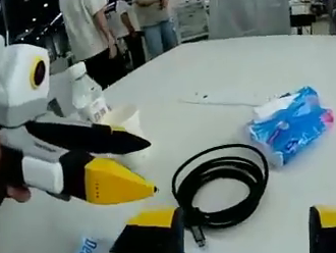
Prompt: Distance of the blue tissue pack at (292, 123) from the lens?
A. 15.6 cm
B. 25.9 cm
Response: B. 25.9 cm

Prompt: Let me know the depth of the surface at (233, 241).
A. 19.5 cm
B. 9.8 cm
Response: A. 19.5 cm

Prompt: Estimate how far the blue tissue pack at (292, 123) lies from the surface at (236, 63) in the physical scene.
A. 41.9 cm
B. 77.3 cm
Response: A. 41.9 cm

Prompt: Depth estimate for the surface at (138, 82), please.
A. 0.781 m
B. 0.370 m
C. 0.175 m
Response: A. 0.781 m

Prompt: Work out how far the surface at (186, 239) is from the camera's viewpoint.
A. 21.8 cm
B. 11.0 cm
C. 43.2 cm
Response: A. 21.8 cm

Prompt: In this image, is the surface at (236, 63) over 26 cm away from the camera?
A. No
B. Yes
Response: B. Yes

